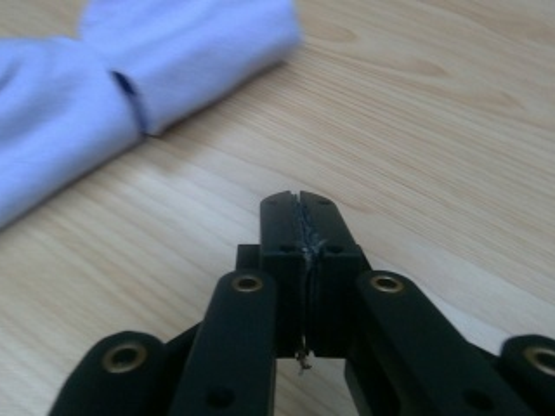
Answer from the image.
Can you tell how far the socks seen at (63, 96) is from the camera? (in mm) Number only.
145

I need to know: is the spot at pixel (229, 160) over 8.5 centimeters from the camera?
yep

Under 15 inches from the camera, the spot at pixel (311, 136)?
yep

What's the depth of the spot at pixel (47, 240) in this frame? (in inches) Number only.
5.4

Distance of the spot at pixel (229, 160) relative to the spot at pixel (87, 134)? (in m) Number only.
0.058

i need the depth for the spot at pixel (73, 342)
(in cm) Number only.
12.1

